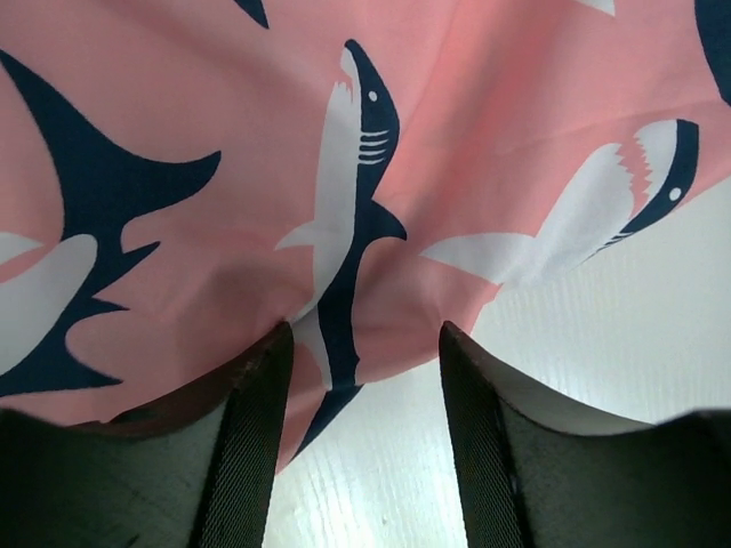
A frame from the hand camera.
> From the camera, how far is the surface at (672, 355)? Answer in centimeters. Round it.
Around 22cm.
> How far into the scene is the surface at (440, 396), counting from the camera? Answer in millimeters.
Around 183mm.
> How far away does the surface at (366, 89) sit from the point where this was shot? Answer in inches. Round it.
Around 5in.
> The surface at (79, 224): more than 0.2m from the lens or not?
No.
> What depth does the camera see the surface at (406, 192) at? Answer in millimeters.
Around 144mm.
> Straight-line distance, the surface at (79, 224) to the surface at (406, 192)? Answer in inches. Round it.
Around 4in.
